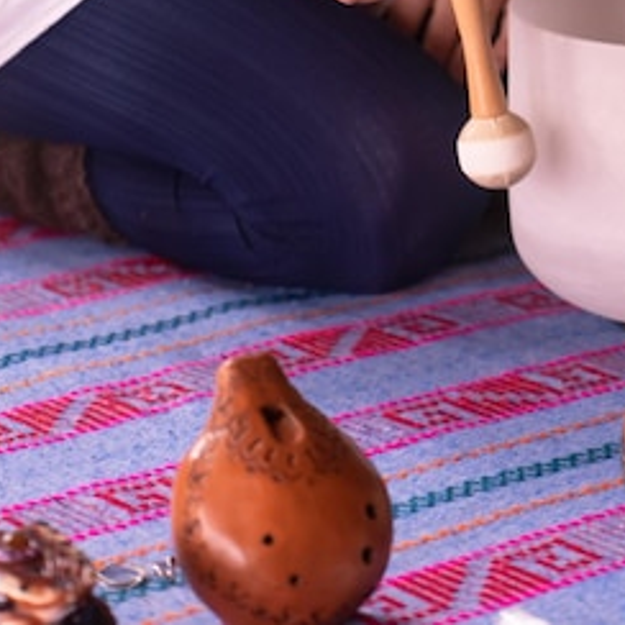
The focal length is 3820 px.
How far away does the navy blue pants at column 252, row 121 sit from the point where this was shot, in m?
2.323
